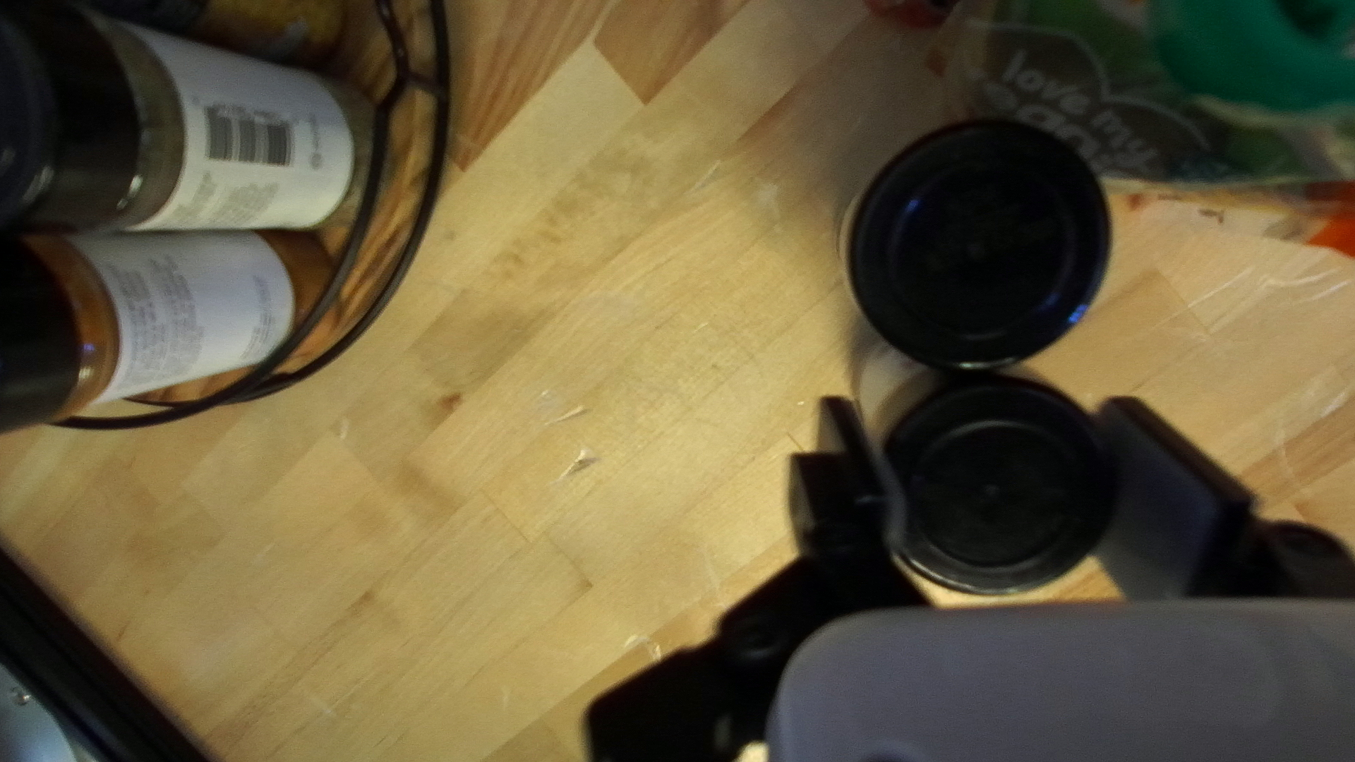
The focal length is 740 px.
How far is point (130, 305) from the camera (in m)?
0.171
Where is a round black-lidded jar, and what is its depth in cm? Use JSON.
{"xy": [997, 487], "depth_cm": 14.2}
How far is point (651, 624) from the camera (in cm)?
28.0
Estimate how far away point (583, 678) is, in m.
0.291
